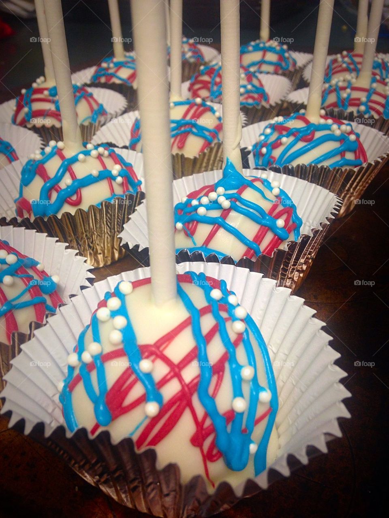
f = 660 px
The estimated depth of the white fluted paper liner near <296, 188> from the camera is 20.4 cm.
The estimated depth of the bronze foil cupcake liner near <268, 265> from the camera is 17.0 cm.
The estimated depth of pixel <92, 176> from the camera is 19.7 cm.
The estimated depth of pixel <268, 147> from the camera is 22.3 cm.
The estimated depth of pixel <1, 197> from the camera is 21.7 cm.
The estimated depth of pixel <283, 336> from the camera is 15.0 cm.
